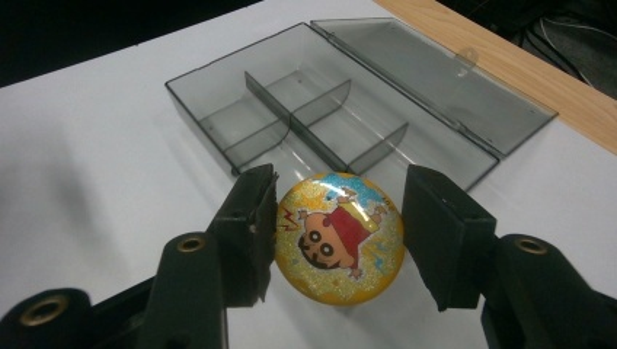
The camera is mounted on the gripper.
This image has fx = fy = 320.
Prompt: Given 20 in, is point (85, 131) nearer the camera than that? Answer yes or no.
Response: Yes

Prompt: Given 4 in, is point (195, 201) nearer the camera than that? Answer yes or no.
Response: No

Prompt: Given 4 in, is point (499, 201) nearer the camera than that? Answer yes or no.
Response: No

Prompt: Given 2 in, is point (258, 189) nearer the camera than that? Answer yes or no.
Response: No

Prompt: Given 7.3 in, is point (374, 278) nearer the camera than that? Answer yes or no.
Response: Yes

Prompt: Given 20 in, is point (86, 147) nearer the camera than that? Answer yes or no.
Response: Yes

